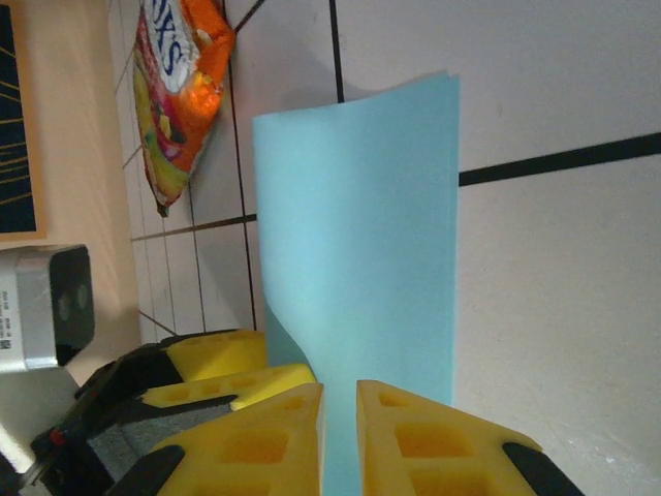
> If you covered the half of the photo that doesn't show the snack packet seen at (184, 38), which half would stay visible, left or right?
left
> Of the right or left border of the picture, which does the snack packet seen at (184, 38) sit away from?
right
